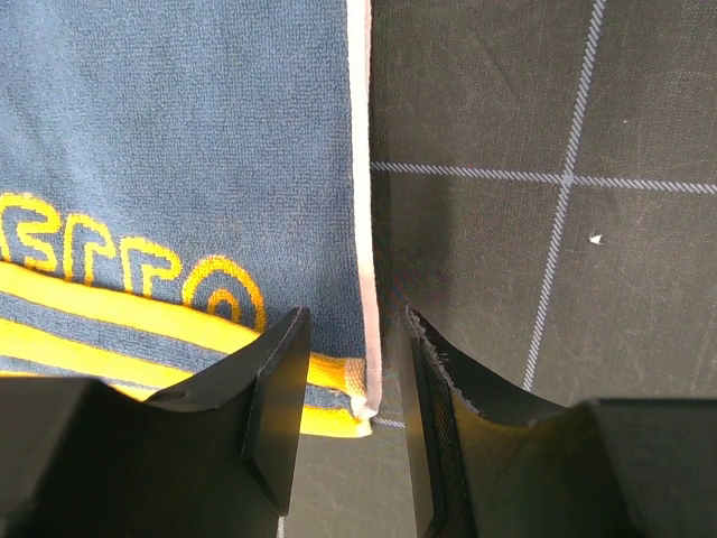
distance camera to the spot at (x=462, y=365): 0.10 m
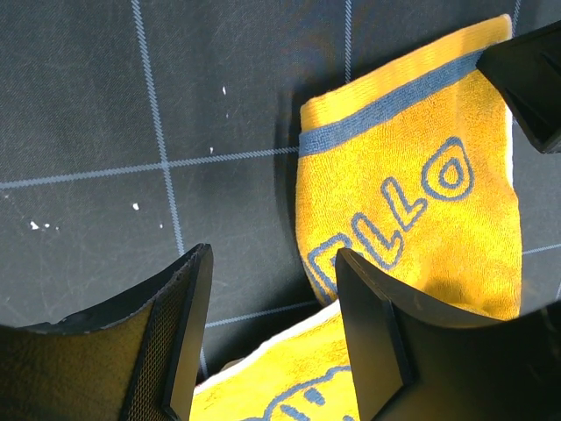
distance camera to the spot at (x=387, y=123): 0.19 m
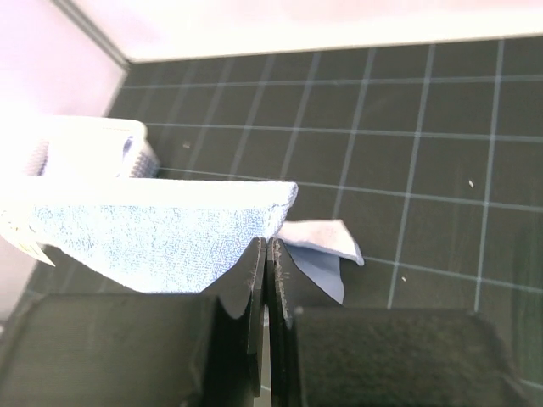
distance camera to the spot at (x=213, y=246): 0.18 m
